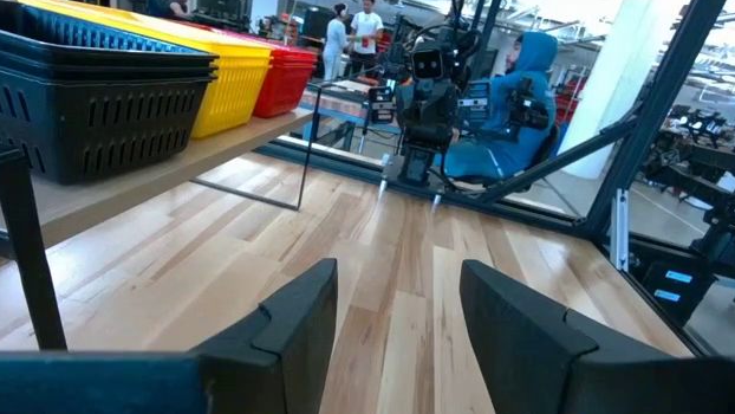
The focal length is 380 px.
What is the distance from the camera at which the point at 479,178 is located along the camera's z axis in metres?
0.731

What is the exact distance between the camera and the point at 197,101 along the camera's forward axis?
236 mm

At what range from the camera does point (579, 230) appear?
2.385 feet

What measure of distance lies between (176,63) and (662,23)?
3980 millimetres

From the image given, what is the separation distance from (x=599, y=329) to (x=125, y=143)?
0.218m

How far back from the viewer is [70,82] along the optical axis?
151mm

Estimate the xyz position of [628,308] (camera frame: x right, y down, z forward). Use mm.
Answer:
(357, 138, 513)

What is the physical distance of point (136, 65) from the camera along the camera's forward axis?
0.178m

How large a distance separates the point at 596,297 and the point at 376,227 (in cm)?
32.2

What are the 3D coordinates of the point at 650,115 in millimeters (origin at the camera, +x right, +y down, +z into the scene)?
(479, -155, 638)

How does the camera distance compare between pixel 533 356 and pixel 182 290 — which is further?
pixel 182 290

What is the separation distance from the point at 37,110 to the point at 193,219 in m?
0.334

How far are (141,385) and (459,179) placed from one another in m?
0.738

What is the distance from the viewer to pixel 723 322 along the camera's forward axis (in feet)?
7.522

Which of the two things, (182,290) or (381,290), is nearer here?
(182,290)

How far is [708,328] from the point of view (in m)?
2.197

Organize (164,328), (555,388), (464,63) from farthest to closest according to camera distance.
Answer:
(464,63) > (164,328) > (555,388)

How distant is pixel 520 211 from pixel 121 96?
0.707 metres

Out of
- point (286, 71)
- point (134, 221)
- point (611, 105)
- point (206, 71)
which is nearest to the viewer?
point (206, 71)

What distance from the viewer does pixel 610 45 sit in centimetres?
318.3

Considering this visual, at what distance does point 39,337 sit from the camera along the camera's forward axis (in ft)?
0.538

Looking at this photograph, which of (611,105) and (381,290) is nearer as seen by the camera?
(381,290)

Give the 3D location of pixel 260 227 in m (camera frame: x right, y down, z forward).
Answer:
(-0.137, 0.027, 0.493)
